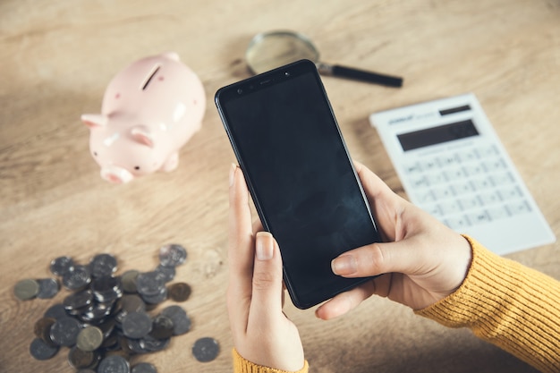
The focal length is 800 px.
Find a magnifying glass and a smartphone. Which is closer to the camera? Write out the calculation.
Magnifying glass: at (302, 49), depth ≈ 73.8 cm
Smartphone: at (298, 176), depth ≈ 55.4 cm
Depths: 55.4 < 73.8
Closer: smartphone
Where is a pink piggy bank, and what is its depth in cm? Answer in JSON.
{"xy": [146, 118], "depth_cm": 60.7}
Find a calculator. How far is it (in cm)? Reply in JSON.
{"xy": [462, 173], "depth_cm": 66.8}
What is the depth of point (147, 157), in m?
0.607
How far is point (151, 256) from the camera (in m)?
0.620
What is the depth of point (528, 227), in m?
0.642
